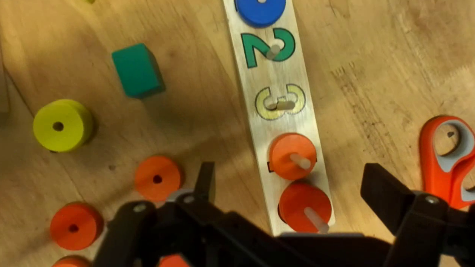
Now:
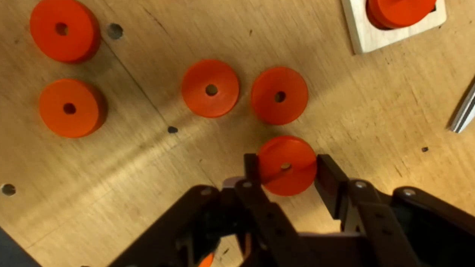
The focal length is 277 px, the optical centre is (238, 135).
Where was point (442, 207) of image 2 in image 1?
on the gripper
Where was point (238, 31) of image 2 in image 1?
hidden
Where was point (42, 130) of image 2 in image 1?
out of view
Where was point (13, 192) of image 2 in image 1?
out of view
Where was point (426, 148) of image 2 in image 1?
out of view
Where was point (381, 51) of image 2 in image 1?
hidden
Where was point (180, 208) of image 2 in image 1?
on the gripper
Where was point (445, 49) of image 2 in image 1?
hidden
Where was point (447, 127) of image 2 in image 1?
out of view
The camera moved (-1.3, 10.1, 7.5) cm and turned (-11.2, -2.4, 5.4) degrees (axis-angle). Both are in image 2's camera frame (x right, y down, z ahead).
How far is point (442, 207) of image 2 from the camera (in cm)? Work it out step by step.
In image 1: it moves with the camera, so can't triangulate
Depth ≈ 10.9 cm
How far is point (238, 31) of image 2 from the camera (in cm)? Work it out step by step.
In image 1: hidden, so can't triangulate
Depth ≈ 17.3 cm
